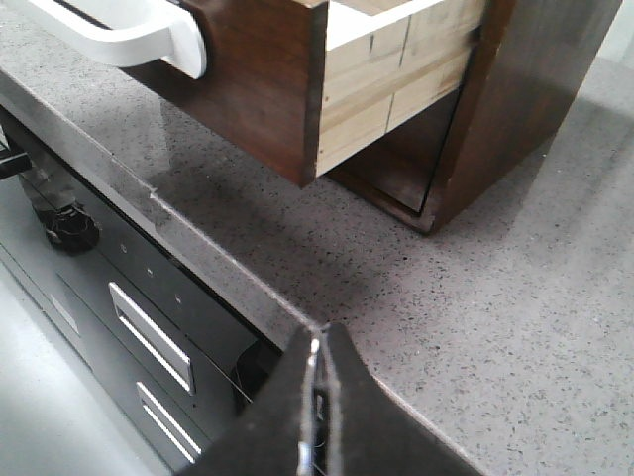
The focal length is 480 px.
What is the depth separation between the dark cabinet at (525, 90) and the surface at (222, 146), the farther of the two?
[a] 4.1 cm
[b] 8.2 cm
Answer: b
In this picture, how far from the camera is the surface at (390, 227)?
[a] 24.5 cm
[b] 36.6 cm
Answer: b
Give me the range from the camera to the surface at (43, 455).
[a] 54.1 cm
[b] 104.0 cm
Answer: b
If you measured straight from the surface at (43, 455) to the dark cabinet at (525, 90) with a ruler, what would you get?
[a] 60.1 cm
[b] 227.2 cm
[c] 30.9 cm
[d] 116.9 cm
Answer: d
